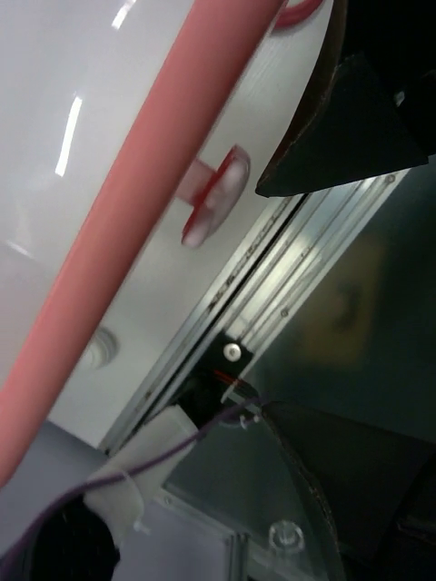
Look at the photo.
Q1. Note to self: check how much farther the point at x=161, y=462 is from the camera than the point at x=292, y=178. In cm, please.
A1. From the viewpoint, the point at x=161, y=462 is farther than the point at x=292, y=178 by approximately 25.7 centimetres.

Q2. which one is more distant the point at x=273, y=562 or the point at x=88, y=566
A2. Ranking the point at x=273, y=562 and the point at x=88, y=566 by depth, the farther comes out as the point at x=273, y=562.

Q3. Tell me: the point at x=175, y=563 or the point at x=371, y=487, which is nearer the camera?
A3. Out of the point at x=175, y=563 and the point at x=371, y=487, closest to the camera is the point at x=371, y=487.

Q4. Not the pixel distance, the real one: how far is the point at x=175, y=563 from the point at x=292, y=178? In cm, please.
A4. Measured point to point, the point at x=175, y=563 and the point at x=292, y=178 are 74.2 centimetres apart.

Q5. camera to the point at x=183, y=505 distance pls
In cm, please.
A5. The estimated depth of the point at x=183, y=505 from the camera is 70.0 centimetres.

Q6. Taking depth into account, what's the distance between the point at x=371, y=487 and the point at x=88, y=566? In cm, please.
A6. The actual distance between the point at x=371, y=487 and the point at x=88, y=566 is close to 24.8 centimetres.

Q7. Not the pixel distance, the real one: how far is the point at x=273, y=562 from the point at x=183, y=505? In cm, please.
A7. The point at x=273, y=562 and the point at x=183, y=505 sit about 22.1 centimetres from each other.

